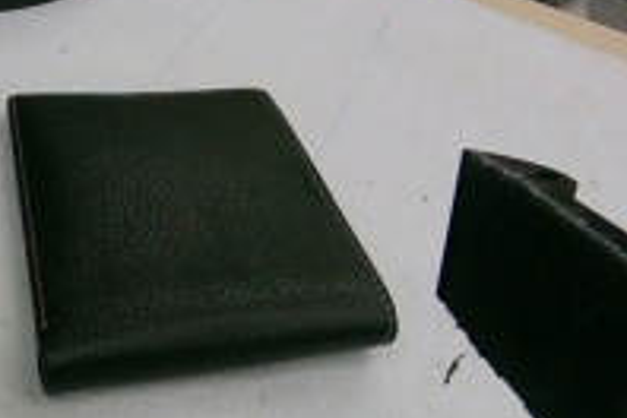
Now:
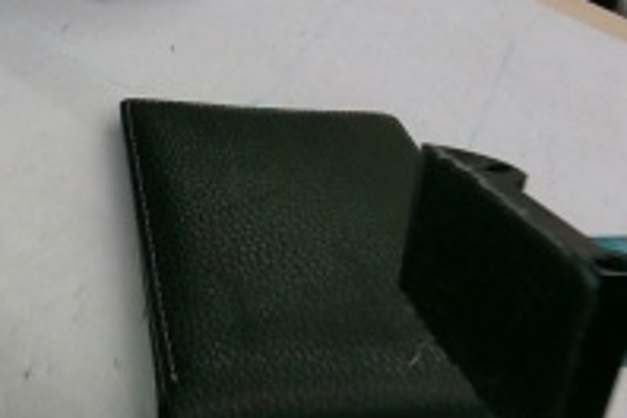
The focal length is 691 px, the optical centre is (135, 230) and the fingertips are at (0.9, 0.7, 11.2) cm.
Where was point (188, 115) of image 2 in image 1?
[69, 104]
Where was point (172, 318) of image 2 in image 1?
[46, 276]
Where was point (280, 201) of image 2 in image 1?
[149, 169]
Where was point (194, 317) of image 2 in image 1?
[65, 273]
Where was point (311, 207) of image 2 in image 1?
[178, 172]
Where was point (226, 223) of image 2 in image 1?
[98, 192]
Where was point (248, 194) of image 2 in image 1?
[120, 166]
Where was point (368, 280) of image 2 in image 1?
[226, 229]
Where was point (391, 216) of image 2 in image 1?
[252, 174]
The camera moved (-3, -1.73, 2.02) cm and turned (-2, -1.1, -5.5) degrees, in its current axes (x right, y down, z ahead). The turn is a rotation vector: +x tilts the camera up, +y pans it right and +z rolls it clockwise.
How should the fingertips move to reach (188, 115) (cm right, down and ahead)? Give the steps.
Same point in image 1: (69, 104)
Lens distortion: small
Without the rotation = (69, 104) rotated by (2, 1.1, 5.5) degrees = (96, 74)
Parallax in x = 96 - 188 = -92 px
Pixels from centre = 96 - 135 = -39 px
Depth = (focal length * move right - pixels from centre * move ahead) / parallax = (691 * (-3) - (-39) * 2.02) / (-92) = (-2073 - (-78.78)) / (-92) = -1994.22 / (-92) = 21.7 cm
Right of the camera = (x - centre x) * depth / focal length = (188 - 135) * 21.7 / 691 = 1.7 cm
Down from the camera = (y - centre y) * depth / focal length = (115 - 230) * 21.7 / 691 = -3.6 cm
Offset = (right, down, depth) - fingertips = (1.7, -3.6, 21.7) - (0.9, 0.7, 11.2) = (0.8, -4.3, 10.5) cm
Between the fingers? no
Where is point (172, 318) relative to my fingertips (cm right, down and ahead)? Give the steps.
Same point in image 1: (46, 276)
Lens distortion: small
Without the rotation = (46, 276) rotated by (2, 1.1, 5.5) degrees = (57, 244)
Parallax in x = 57 - 172 = -115 px
Pixels from centre = 57 - 135 = -78 px
Depth = (focal length * move right - pixels from centre * move ahead) / parallax = (691 * (-3) - (-78) * 2.02) / (-115) = (-2073 - (-157.56)) / (-115) = -1915.44 / (-115) = 16.7 cm
Right of the camera = (x - centre x) * depth / focal length = (172 - 135) * 16.7 / 691 = 0.9 cm
Down from the camera = (y - centre y) * depth / focal length = (318 - 230) * 16.7 / 691 = 2.1 cm
Offset = (right, down, depth) - fingertips = (0.9, 2.1, 16.7) - (0.9, 0.7, 11.2) = (0.0, 1.4, 5.5) cm
Between the fingers? no
